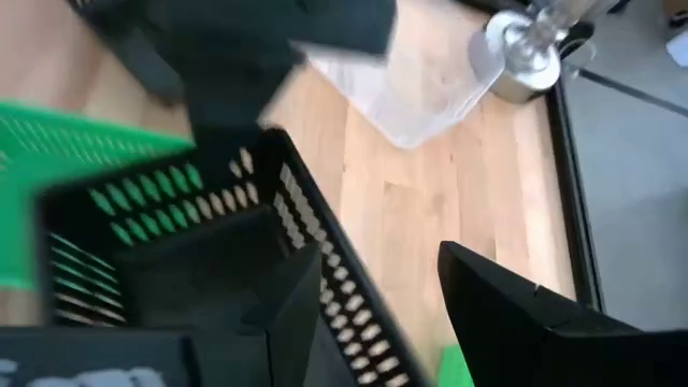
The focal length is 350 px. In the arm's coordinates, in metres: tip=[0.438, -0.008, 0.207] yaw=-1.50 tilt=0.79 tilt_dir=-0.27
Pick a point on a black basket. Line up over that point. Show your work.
Black basket: pixel (115, 214)
Going straight down, the gripper lands at: (280, 302)
Offset right in the image ≈ -0.101 m
Offset up in the image ≈ 0.031 m
Image right, in the arm's axes = (cos(yaw), sin(yaw)) = (cos(-1.50), sin(-1.50)) = (0.071, -0.997)
Image up, in the arm's axes = (-sin(yaw), cos(yaw)) = (0.997, 0.071)
Move = offset right × image right + offset up × image up = -0.101 × (0.071, -0.997) + 0.031 × (0.997, 0.071) = (0.024, 0.103) m
Goal = tip + move = (0.438, -0.008) + (0.024, 0.103) = (0.462, 0.095) m
Distance to move = √(0.024² + 0.103²) = 0.106 m
Lined up before moving (within 0.02 m)? 0.106 ≥ 0.02, so no
